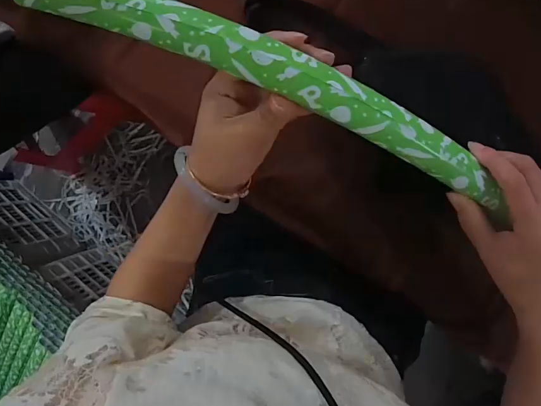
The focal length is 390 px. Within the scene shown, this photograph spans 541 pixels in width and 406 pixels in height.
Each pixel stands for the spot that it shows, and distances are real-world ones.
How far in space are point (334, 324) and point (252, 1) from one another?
1.148 ft

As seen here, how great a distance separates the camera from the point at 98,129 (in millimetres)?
1220

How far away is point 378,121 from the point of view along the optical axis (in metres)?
0.218

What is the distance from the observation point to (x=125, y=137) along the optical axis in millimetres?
1252

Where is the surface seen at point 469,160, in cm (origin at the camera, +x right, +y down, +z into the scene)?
(13.4, -3.1, 23.5)

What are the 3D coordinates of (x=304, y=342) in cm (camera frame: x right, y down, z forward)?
(3.3, 13.0, 34.7)

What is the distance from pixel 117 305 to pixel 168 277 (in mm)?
56

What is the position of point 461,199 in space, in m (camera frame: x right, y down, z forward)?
(0.136, -0.005, 0.252)

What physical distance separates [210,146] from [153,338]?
15.9cm

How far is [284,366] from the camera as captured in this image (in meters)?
0.251

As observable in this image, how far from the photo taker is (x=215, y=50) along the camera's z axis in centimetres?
19.6

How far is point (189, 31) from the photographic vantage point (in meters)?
0.189

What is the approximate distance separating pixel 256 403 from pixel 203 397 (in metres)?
0.034

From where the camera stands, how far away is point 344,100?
211 millimetres

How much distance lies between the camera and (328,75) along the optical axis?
208mm

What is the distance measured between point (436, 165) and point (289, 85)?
4.22 inches

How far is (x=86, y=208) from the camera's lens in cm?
125.1
